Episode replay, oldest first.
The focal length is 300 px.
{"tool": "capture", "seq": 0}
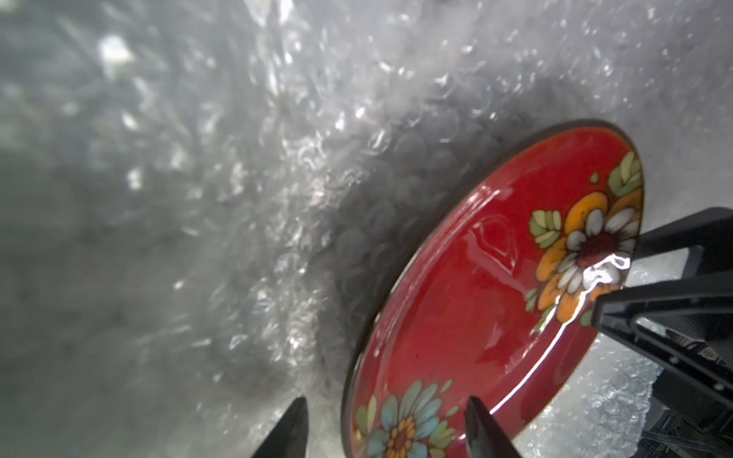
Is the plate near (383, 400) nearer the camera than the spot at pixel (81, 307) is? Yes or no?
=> no
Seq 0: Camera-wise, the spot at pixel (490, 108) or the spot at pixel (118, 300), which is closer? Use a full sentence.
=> Between the spot at pixel (490, 108) and the spot at pixel (118, 300), the one more in the foreground is the spot at pixel (118, 300).
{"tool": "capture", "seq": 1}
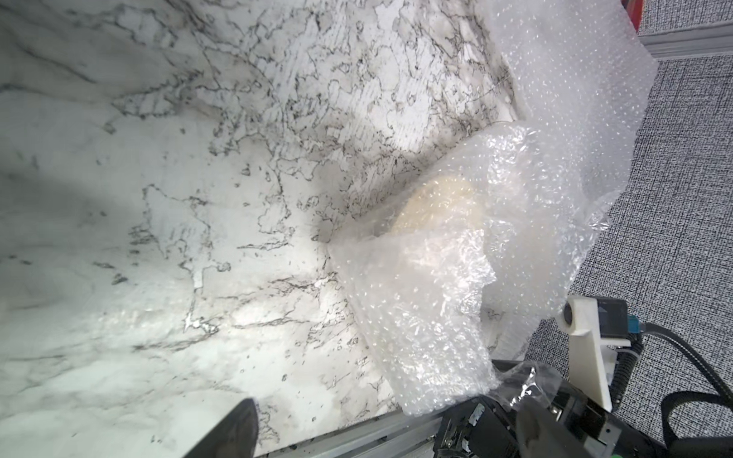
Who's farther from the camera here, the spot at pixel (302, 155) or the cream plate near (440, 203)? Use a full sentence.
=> In terms of distance to the camera, between the spot at pixel (302, 155) and the cream plate near (440, 203) the larger belongs to the cream plate near (440, 203).
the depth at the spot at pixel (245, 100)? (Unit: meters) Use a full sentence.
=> From where the picture was taken, the spot at pixel (245, 100) is about 0.139m away.
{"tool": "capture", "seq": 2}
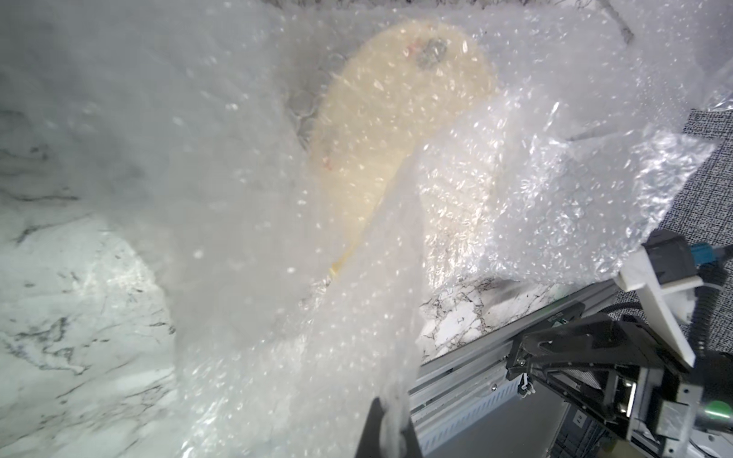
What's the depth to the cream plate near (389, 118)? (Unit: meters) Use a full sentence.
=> From where the picture was taken, the cream plate near (389, 118) is about 0.171m away.
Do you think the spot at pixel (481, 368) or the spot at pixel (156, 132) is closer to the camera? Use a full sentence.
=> Of the spot at pixel (156, 132) and the spot at pixel (481, 368), the one nearer the lens is the spot at pixel (156, 132).
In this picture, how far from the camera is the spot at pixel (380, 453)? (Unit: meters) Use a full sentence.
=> The spot at pixel (380, 453) appears at a camera distance of 0.067m.
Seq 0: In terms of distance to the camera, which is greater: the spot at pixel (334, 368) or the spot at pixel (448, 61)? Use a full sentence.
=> Measured from the camera, the farther of the spot at pixel (334, 368) and the spot at pixel (448, 61) is the spot at pixel (334, 368).
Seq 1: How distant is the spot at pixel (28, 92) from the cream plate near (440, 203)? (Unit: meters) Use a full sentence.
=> The straight-line distance between the cream plate near (440, 203) and the spot at pixel (28, 92) is 0.185m.
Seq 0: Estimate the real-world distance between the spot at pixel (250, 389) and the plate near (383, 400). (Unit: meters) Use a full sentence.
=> Between the spot at pixel (250, 389) and the plate near (383, 400), the distance is 0.046m.
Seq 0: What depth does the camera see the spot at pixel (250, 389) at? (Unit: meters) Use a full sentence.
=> The spot at pixel (250, 389) has a depth from the camera of 0.095m.
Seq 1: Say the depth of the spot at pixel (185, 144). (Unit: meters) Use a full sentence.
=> Along the camera's viewing axis, the spot at pixel (185, 144) is 0.128m out.
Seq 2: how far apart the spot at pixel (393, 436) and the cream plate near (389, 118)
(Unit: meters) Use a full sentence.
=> Between the spot at pixel (393, 436) and the cream plate near (389, 118), the distance is 0.145m.
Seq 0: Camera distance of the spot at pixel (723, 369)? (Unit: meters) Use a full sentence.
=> The spot at pixel (723, 369) lies at roughly 0.102m from the camera.
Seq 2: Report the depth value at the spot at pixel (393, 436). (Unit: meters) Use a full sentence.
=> In camera coordinates, the spot at pixel (393, 436) has a depth of 0.071m.
